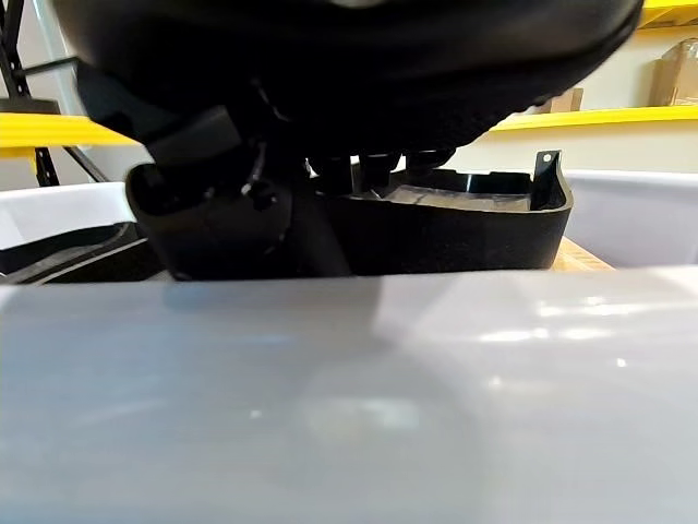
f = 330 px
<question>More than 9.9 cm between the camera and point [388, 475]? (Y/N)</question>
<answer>N</answer>
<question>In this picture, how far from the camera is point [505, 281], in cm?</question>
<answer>About 6.8 cm.</answer>
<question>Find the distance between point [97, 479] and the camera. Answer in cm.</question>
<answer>Point [97, 479] sits about 4.2 cm away.</answer>
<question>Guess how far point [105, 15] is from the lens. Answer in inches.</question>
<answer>Close to 1.7 in.</answer>
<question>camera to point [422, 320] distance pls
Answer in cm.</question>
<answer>5.9 cm or so.</answer>
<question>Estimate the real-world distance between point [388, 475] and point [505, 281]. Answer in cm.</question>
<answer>Just about 4.4 cm.</answer>
